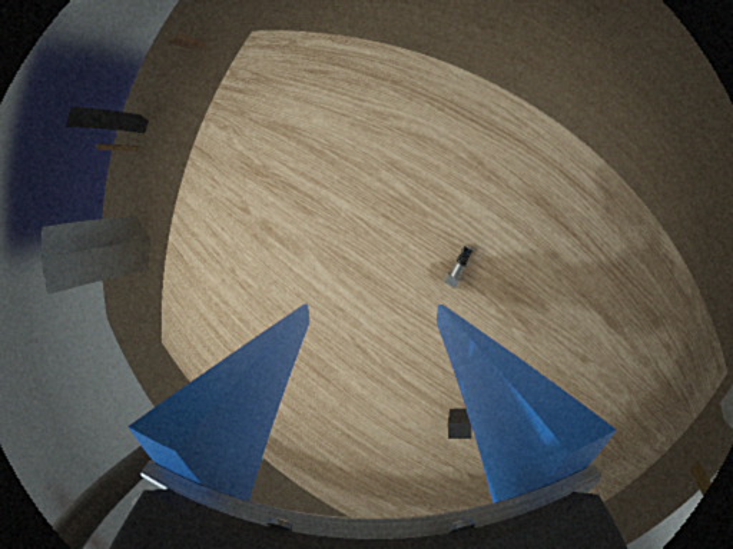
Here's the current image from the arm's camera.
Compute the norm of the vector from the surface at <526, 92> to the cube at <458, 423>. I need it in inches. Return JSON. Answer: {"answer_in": 39.2}
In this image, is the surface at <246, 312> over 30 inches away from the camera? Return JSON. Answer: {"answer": false}
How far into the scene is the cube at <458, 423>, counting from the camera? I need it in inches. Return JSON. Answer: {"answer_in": 9.3}
